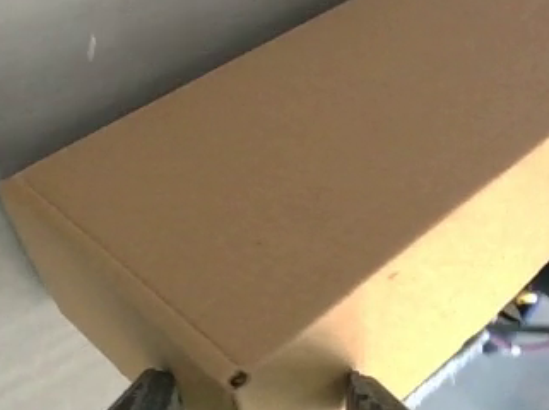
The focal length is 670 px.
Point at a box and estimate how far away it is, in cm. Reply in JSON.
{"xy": [330, 207], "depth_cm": 15.0}
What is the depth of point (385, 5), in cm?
21.2
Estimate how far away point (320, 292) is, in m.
0.13
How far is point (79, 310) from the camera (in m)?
0.18
